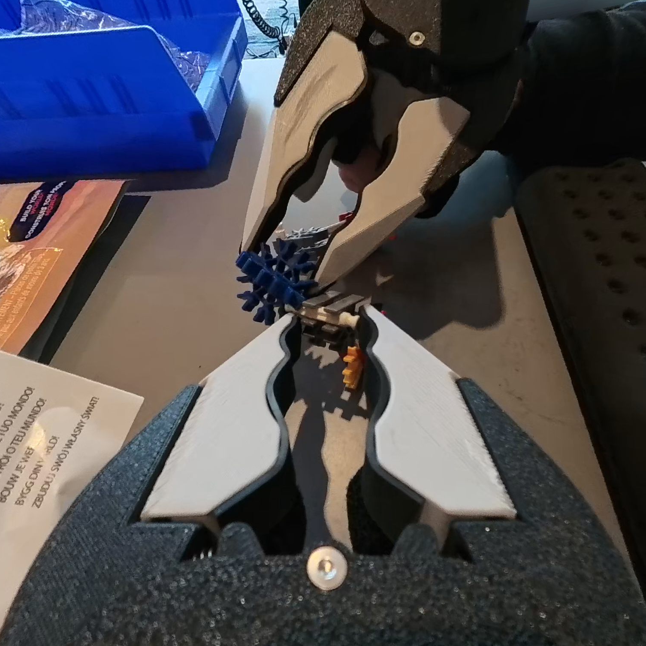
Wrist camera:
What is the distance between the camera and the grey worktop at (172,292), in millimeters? 248
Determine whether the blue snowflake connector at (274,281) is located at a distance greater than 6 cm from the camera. Yes.
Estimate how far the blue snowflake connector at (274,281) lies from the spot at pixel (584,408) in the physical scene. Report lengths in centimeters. 17.5
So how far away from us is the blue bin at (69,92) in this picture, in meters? 0.275
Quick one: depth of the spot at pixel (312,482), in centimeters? 16.8
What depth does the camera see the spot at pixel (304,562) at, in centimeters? 5.0
